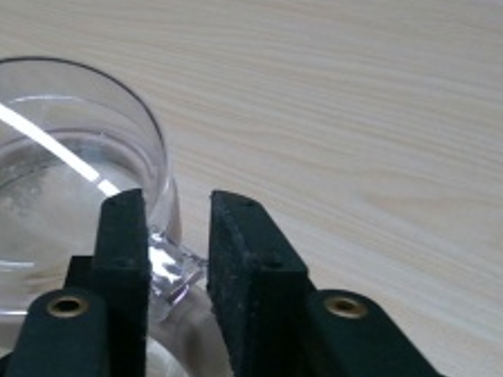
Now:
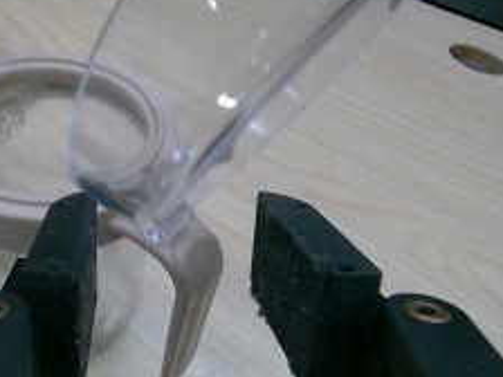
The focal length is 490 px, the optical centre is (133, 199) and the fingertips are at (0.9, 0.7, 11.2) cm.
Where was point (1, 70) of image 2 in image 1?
[2, 154]
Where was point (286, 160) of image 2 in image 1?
[337, 162]
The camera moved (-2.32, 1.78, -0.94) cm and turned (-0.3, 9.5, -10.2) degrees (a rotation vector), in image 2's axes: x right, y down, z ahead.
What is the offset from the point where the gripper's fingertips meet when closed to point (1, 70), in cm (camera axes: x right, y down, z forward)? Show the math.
In image 1: (2, 154)
Lens distortion: small
Corrected for the turn = (2, 154) rotated by (0.3, -9.5, 10.2) degrees = (-78, 117)
Shift in x = -78 - 1 = -79 px
Pixels from centre = -78 - 133 = -211 px
Depth = (focal length * move right - pixels from centre * move ahead) / shift = (490 * (-2.32) - (-211) * (-0.94)) / (-79) = (-1136.8 - 198.34) / (-79) = -1335.14 / (-79) = 16.9 cm
Right of the camera = (x - centre x) * depth / focal length = (1 - 133) * 16.9 / 490 = -4.6 cm
Down from the camera = (y - centre y) * depth / focal length = (70 - 199) * 16.9 / 490 = -4.4 cm
From the fingertips = (right, down, depth) - fingertips = (-4.6, -4.4, 16.9) - (0.9, 0.7, 11.2) = (-5.5, -5.1, 5.7) cm
If I closed now, would that point be between the fingertips? no
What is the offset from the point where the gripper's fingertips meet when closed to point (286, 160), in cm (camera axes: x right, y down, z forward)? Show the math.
In image 1: (337, 162)
Lens distortion: small
Corrected for the turn = (337, 162) rotated by (0.3, -9.5, 10.2) degrees = (251, 189)
Shift in x = 251 - 286 = -35 px
Pixels from centre = 251 - 133 = 118 px
Depth = (focal length * move right - pixels from centre * move ahead) / shift = (490 * (-2.32) - 118 * (-0.94)) / (-35) = (-1136.8 - (-110.92)) / (-35) = -1025.88 / (-35) = 29.3 cm
Right of the camera = (x - centre x) * depth / focal length = (286 - 133) * 29.3 / 490 = 9.1 cm
Down from the camera = (y - centre y) * depth / focal length = (160 - 199) * 29.3 / 490 = -2.3 cm
From the fingertips = (right, down, depth) - fingertips = (9.1, -2.3, 29.3) - (0.9, 0.7, 11.2) = (8.2, -3.0, 18.1) cm
If I closed now, would that point be between the fingertips? no
